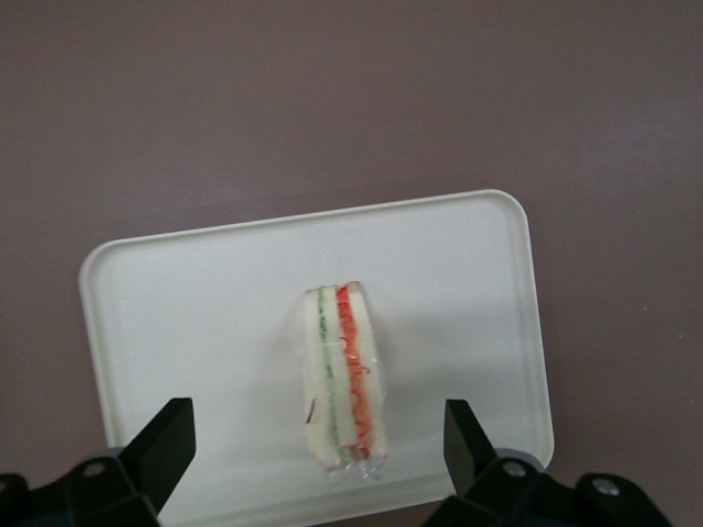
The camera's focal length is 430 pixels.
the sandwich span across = 6.2 centimetres
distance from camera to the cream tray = 35.7 centimetres
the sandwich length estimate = 14.2 centimetres
